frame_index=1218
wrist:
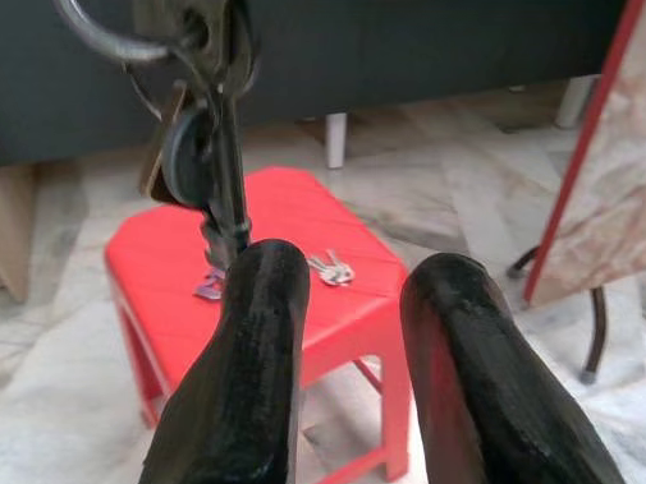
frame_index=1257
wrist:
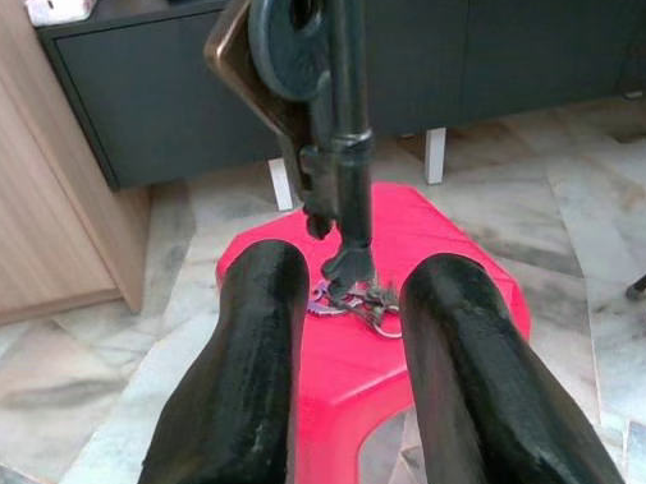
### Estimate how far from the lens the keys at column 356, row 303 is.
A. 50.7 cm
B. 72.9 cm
A

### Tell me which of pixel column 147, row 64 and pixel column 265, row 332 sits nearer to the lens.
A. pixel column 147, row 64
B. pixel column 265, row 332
B

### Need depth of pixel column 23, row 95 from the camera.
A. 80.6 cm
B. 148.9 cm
A

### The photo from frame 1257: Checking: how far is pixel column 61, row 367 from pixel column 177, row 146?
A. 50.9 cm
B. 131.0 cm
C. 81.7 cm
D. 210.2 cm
A

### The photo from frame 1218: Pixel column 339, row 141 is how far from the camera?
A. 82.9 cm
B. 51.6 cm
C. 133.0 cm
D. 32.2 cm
C

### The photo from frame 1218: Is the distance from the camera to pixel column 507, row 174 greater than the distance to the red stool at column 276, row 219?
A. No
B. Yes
B

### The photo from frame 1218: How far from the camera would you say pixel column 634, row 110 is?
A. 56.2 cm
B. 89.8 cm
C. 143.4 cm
A

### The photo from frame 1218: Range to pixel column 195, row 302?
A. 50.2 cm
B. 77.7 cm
A

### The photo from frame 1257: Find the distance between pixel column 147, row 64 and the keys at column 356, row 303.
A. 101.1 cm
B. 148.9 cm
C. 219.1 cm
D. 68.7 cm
D

